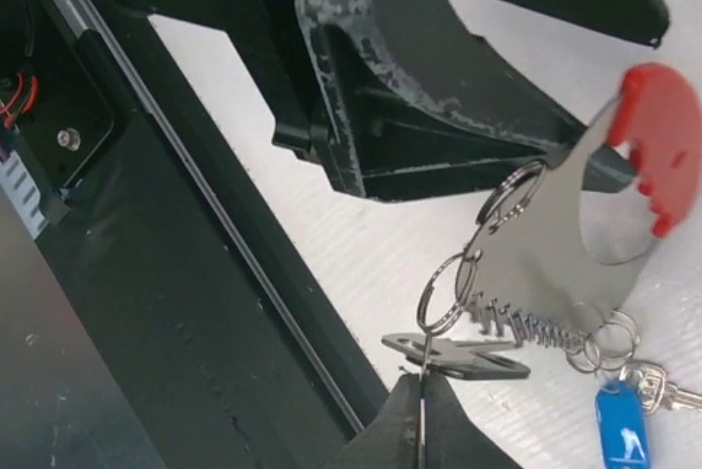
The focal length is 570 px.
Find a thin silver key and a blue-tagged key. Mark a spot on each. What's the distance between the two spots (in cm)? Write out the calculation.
Thin silver key: pixel (660, 392), depth ≈ 25.7 cm
Blue-tagged key: pixel (621, 420), depth ≈ 25.4 cm
Difference across the image ≈ 2.2 cm
Depth difference = 25.7 - 25.4 = 0.3 cm
Straight-line distance = √(difference across the image² + depth difference²) = √(2.2² + 0.3²) = 2.2 cm
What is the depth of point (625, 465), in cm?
25.6
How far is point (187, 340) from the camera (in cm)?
34.6
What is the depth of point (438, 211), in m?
0.28
